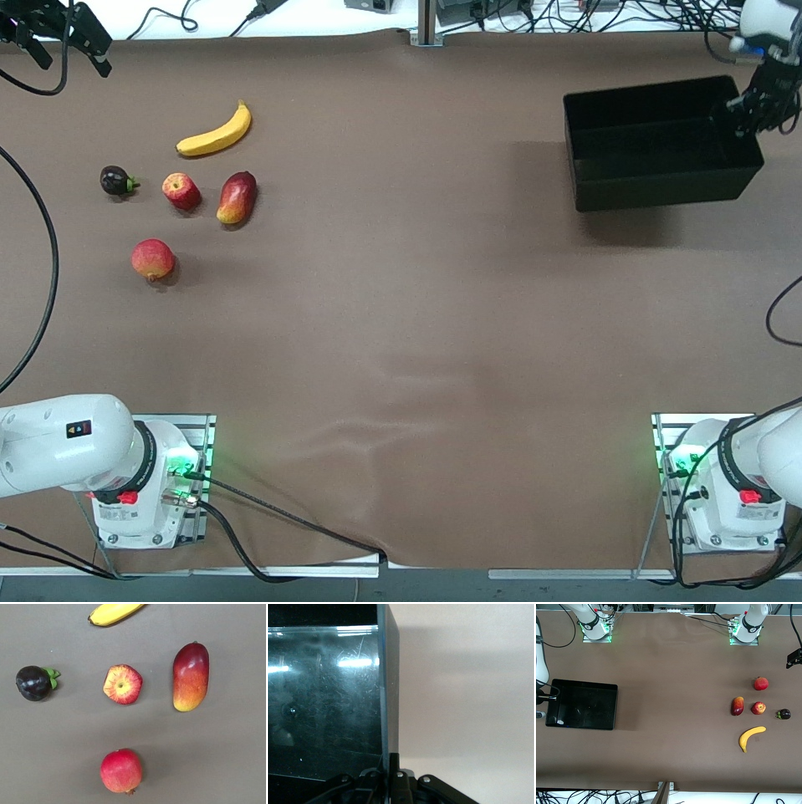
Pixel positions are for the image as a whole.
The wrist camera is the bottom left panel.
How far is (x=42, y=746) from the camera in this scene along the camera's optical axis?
0.588 metres

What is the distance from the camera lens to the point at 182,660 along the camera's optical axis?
507 millimetres

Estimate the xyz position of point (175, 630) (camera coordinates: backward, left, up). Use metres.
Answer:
(-0.542, -0.077, 0.134)

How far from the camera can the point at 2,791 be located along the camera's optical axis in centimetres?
60.7

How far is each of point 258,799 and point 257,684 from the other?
0.239 meters

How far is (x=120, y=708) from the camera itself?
57.1 cm

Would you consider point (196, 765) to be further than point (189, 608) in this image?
Yes

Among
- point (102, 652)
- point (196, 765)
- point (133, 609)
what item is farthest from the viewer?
point (196, 765)

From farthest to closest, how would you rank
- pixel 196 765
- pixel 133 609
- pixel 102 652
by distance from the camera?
pixel 196 765, pixel 102 652, pixel 133 609

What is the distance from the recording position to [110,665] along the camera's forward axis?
0.557m

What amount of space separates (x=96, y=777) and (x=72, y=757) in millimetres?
62

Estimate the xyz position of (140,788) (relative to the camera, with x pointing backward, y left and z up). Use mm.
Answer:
(-601, -14, -170)

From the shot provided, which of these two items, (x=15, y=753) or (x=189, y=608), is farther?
(x=15, y=753)

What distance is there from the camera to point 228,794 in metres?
0.599

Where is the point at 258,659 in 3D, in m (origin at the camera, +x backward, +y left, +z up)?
(-0.548, -0.235, 0.084)

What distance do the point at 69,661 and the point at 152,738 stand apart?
0.698 ft

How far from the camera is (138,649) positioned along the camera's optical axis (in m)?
0.550

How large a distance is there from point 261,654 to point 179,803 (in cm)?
33.4

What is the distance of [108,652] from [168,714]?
0.529ft

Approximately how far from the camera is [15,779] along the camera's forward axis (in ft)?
1.976

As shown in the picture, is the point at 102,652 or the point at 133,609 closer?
the point at 133,609

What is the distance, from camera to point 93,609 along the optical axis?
1.768 ft

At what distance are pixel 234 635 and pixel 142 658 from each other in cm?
17.3
